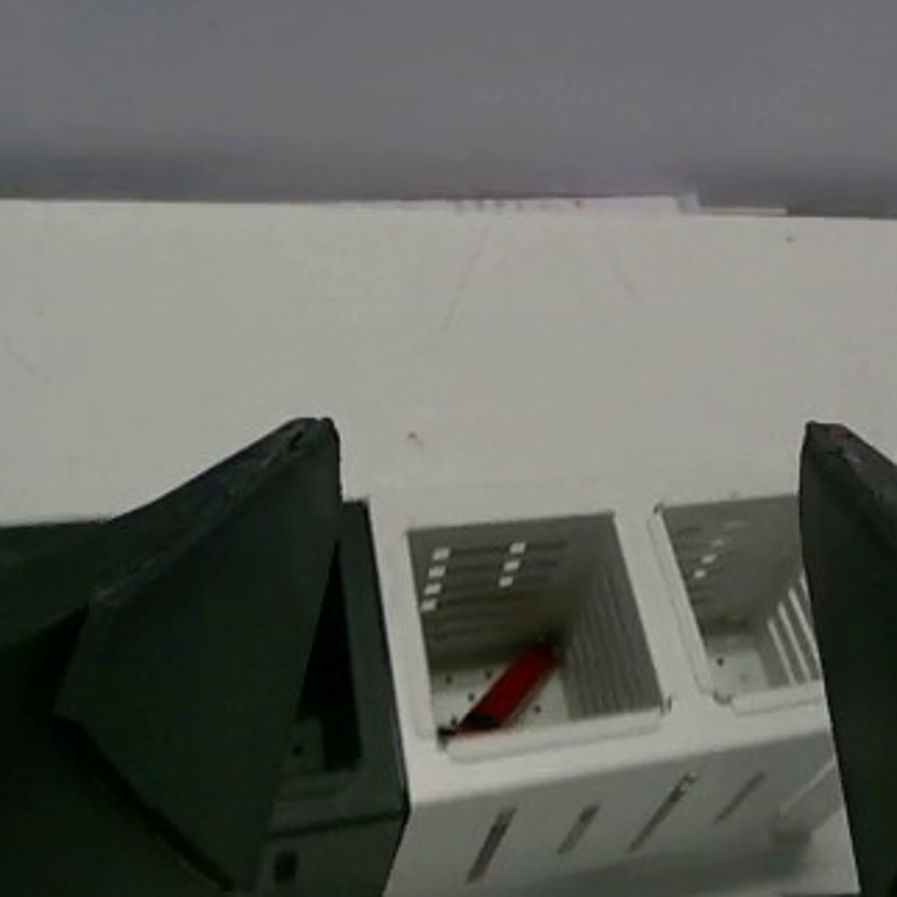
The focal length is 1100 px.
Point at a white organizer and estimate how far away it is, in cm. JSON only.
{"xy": [619, 770], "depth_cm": 33.5}
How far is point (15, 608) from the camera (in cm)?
8.2
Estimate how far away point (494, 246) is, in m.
0.66
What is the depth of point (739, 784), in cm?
37.8
